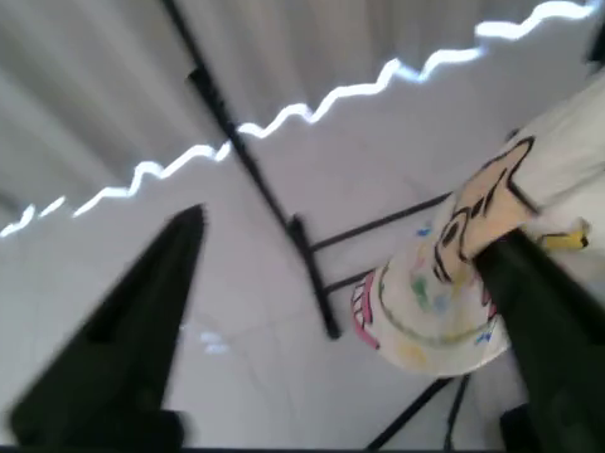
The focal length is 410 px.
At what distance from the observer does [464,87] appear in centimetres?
131.7

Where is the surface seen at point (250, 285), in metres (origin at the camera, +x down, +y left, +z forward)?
(0.167, 0.148, 1.154)

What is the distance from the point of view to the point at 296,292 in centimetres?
112.0

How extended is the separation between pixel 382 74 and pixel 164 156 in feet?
2.573

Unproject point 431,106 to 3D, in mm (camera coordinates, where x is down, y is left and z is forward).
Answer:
(-384, -413, 1309)

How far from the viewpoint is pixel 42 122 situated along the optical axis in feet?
3.777

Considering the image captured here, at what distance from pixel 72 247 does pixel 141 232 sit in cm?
24.6

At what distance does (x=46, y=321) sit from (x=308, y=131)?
3.286 ft

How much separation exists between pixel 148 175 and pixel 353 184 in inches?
27.65

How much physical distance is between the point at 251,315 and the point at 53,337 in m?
0.604

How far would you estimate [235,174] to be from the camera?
133.8cm

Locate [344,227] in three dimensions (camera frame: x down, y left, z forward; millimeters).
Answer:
(3, -122, 1190)

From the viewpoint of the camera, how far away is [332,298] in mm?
1105

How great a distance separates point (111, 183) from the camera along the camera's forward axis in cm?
138.5

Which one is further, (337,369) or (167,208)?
(167,208)

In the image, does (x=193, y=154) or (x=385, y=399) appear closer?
(x=385, y=399)

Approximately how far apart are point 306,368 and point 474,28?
115.2 cm

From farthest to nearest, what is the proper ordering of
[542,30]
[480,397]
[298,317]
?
[542,30] → [298,317] → [480,397]

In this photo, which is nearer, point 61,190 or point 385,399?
point 385,399

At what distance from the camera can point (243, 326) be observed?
110.2cm

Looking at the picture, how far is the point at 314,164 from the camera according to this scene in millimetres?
1297

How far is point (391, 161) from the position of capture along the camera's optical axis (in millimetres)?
1250

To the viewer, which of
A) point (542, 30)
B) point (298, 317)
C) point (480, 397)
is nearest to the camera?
point (480, 397)
